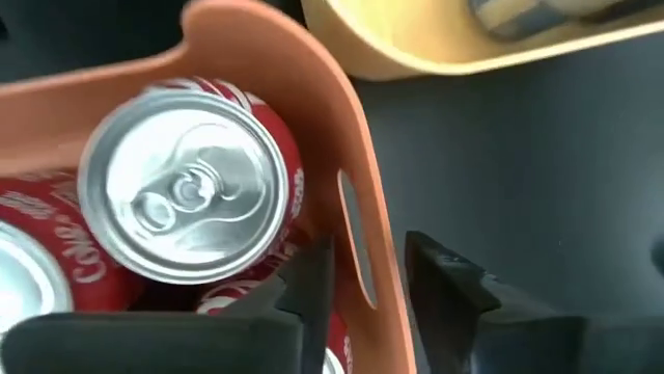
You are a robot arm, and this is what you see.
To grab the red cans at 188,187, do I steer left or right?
left

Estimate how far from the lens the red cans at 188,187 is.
approx. 98 mm

